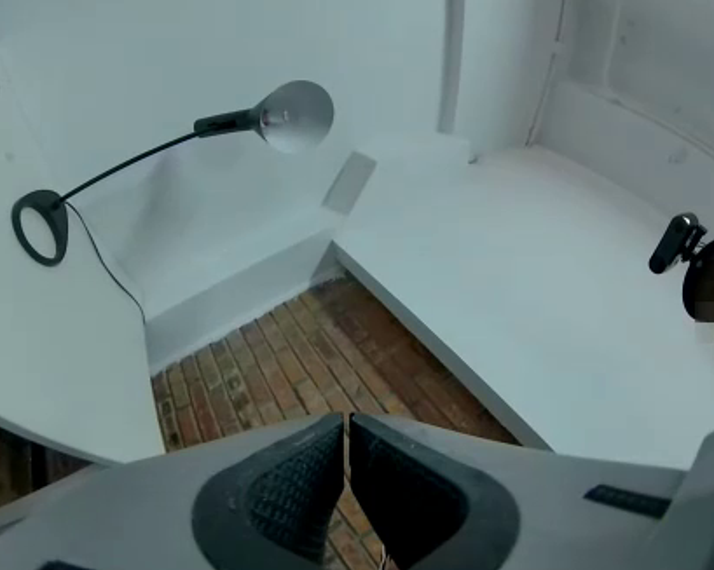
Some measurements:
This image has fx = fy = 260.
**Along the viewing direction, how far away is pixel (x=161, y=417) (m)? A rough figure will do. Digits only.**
0.58

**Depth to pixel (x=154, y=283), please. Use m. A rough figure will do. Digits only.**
0.68

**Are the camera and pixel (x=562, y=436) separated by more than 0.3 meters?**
Yes.

